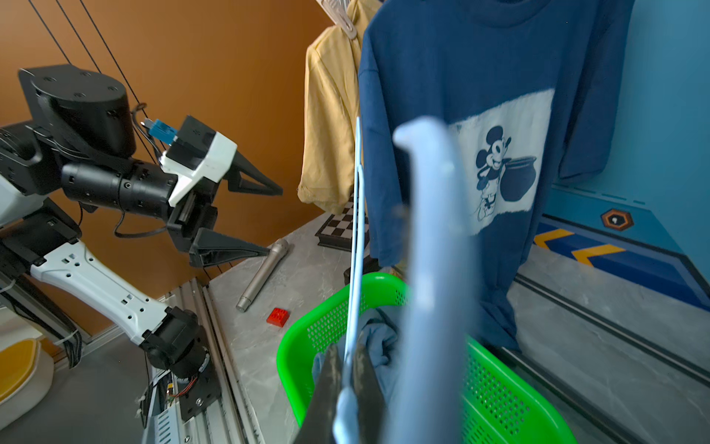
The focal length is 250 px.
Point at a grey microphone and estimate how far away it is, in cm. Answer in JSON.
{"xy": [279, 248], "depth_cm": 76.2}
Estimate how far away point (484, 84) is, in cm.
31.8
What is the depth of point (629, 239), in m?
0.493
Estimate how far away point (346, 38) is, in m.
0.338
